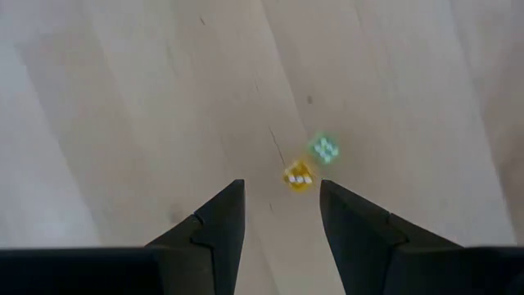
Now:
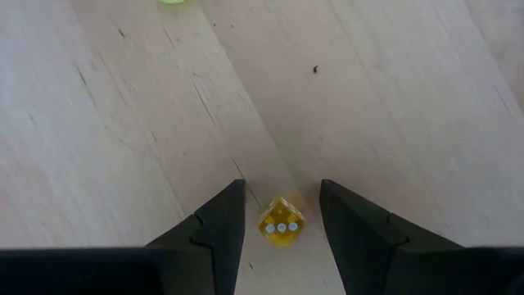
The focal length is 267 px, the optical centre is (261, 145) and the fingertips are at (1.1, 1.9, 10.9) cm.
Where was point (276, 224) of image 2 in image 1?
[295, 177]
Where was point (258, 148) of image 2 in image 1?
[287, 122]
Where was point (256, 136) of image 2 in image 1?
[288, 113]
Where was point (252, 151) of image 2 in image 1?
[283, 123]
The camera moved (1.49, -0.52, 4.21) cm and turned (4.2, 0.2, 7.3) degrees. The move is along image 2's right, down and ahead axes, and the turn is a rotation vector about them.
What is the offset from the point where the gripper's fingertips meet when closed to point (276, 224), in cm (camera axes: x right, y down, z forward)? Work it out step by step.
Match in image 1: (295, 177)
Lens distortion: small
Corrected for the turn = (295, 177) rotated by (-4.2, -0.2, -7.3) degrees = (300, 192)
Disparity in y = 192 − 224 = -32 px
Pixels from centre = 192 − 145 = 47 px
Depth = (focal length × move down − pixels from centre × move ahead) / disparity = (267 × (-0.52) − 47 × 4.21) / (-32) = (-138.84 − 197.87) / (-32) = -336.71 / (-32) = 10.5 cm
Right of the camera = (x − centre x) × depth / focal length = (276 − 261) × 10.5 / 267 = 0.6 cm
Down from the camera = (y − centre y) × depth / focal length = (224 − 145) × 10.5 / 267 = 3.1 cm
Offset = (right, down, depth) − fingertips = (0.6, 3.1, 10.5) − (1.1, 1.9, 10.9) = (-0.5, 1.2, -0.4) cm
Between the fingers? maybe
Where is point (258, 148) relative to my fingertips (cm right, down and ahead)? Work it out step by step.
Match in image 1: (287, 122)
Lens distortion: small
Corrected for the turn = (287, 122) rotated by (-4.2, -0.2, -7.3) degrees = (284, 139)
Disparity in x = 284 − 258 = 26 px
Pixels from centre = 284 − 261 = 23 px
Depth = (focal length × move right − pixels from centre × move ahead) / disparity = (267 × 1.49 − 23 × 4.21) / 26 = (397.83 − 96.83) / 26 = 301 / 26 = 11.6 cm
Right of the camera = (x − centre x) × depth / focal length = (258 − 261) × 11.6 / 267 = -0.1 cm
Down from the camera = (y − centre y) × depth / focal length = (148 − 145) × 11.6 / 267 = 0.1 cm
Offset = (right, down, depth) − fingertips = (-0.1, 0.1, 11.6) − (1.1, 1.9, 10.9) = (-1.2, -1.8, 0.7) cm
Between the fingers? maybe
